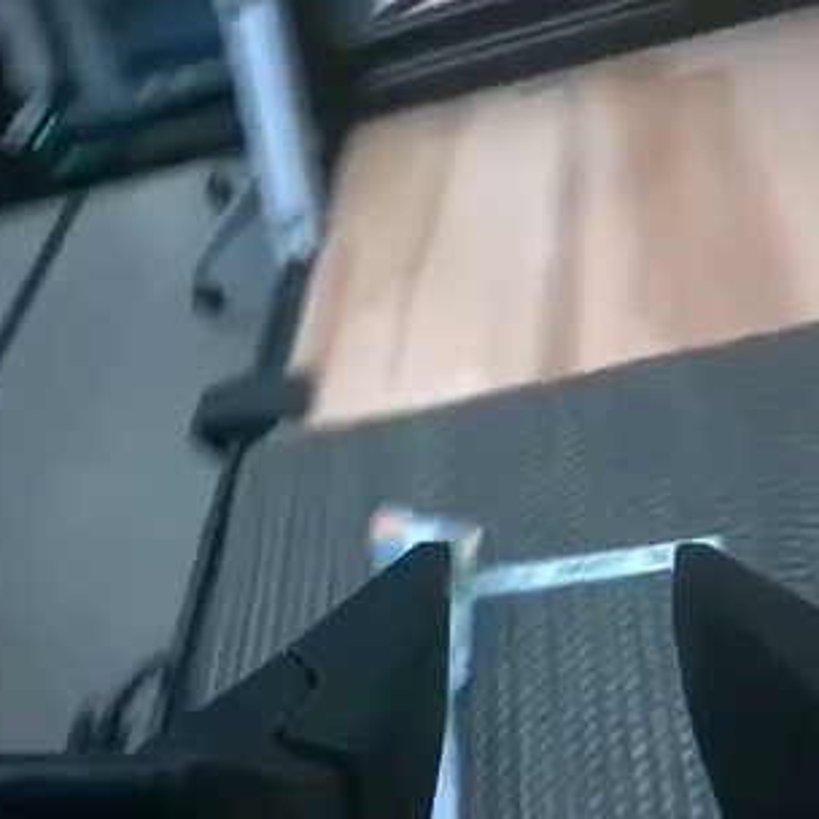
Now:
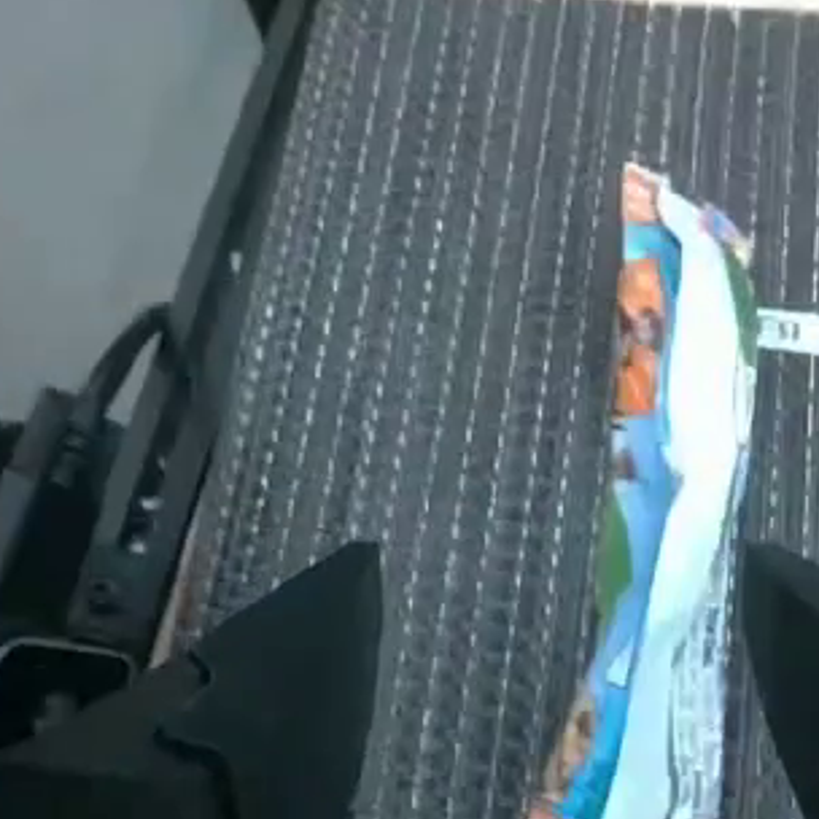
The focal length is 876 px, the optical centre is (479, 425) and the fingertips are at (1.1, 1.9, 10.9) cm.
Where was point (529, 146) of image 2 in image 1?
[354, 517]
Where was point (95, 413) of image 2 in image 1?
[112, 720]
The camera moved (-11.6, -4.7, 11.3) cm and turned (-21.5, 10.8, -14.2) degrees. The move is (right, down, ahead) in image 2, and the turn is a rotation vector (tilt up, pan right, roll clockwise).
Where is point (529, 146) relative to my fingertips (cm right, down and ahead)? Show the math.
Match in image 1: (354, 517)
Lens distortion: small
Corrected for the turn = (354, 517) rotated by (21.5, -10.8, 14.2) degrees = (192, 121)
Disparity in x = 192 − 529 = -337 px
Pixels from centre = 192 − 479 = -287 px
Depth = (focal length × move right − pixels from centre × move ahead) / disparity = (876 × (-11.6) − (-287) × 11.3) / (-337) = (-10161.6 − (-3243.1)) / (-337) = -6918.5 / (-337) = 20.5 cm
Right of the camera = (x − centre x) × depth / focal length = (529 − 479) × 20.5 / 876 = 1.2 cm
Down from the camera = (y − centre y) × depth / focal length = (146 − 425) × 20.5 / 876 = -6.5 cm
Offset = (right, down, depth) − fingertips = (1.2, -6.5, 20.5) − (1.1, 1.9, 10.9) = (0.1, -8.4, 9.6) cm
Is that point where the fingertips would close? no
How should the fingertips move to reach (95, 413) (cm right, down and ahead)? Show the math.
Match in image 1: (112, 720)
Lens distortion: small
Corrected for the turn = (112, 720) rotated by (21.5, -10.8, 14.2) degrees = (-110, 270)
Disparity in x = -110 − 95 = -205 px
Pixels from centre = -110 − 479 = -589 px
Depth = (focal length × move right − pixels from centre × move ahead) / disparity = (876 × (-11.6) − (-589) × 11.3) / (-205) = (-10161.6 − (-6655.7)) / (-205) = -3505.9 / (-205) = 17.1 cm
Right of the camera = (x − centre x) × depth / focal length = (95 − 479) × 17.1 / 876 = -7.5 cm
Down from the camera = (y − centre y) × depth / focal length = (413 − 425) × 17.1 / 876 = -0.2 cm
Offset = (right, down, depth) − fingertips = (-7.5, -0.2, 17.1) − (1.1, 1.9, 10.9) = (-8.6, -2.1, 6.2) cm
Is that point where the fingertips would close? no
